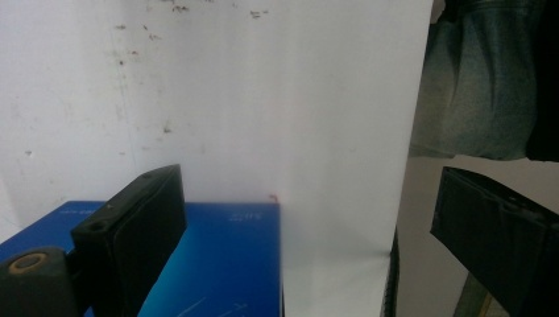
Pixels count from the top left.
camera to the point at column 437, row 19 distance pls Around 18.0 in
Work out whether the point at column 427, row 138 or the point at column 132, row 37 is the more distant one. The point at column 427, row 138
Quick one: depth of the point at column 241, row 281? Around 8.5 in
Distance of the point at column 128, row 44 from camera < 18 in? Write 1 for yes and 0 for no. 1
